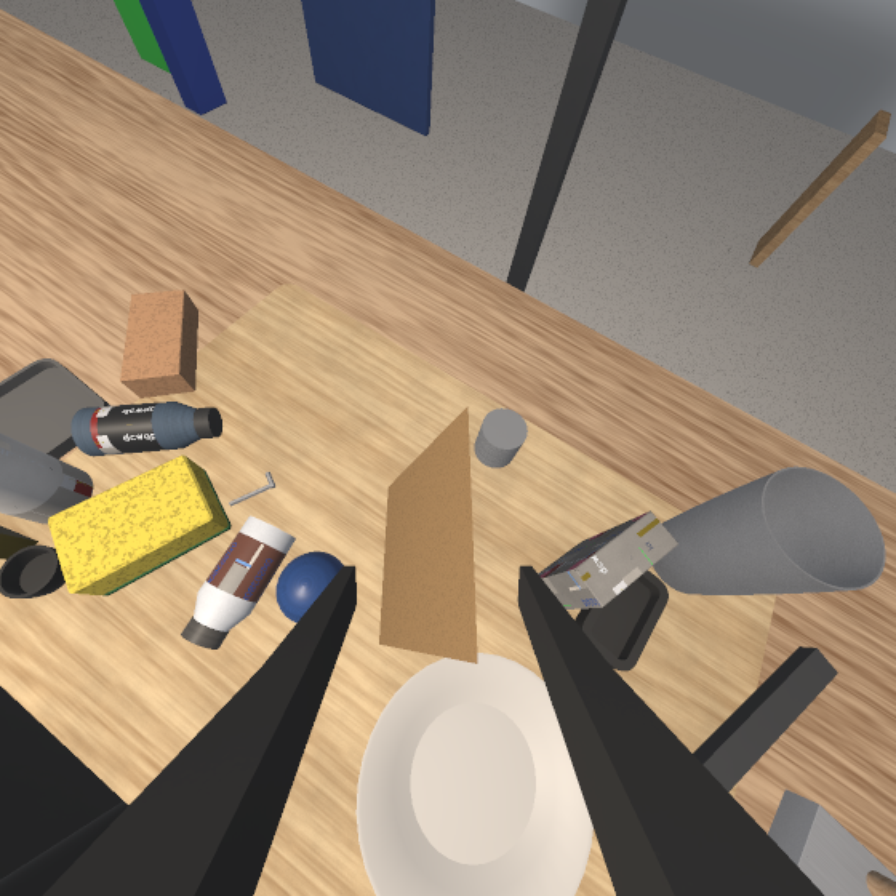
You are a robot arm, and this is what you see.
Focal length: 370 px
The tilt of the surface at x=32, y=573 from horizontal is 1°.
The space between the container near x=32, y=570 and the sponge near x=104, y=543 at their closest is 1.2 cm.
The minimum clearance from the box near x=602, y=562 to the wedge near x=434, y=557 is 7.4 cm.
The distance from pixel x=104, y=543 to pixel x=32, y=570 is 8.4 cm.
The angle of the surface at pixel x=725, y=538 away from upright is 1°.
